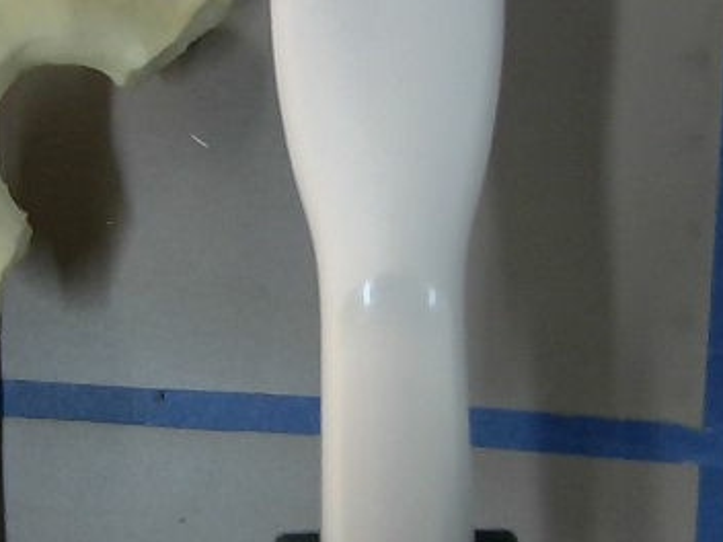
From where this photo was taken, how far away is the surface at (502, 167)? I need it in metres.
0.224
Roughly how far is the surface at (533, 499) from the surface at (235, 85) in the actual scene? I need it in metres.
0.122
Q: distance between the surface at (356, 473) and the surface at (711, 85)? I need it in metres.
0.128
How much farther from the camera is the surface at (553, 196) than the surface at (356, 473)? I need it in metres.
0.070
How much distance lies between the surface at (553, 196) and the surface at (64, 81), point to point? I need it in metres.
0.122
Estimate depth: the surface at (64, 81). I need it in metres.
0.232
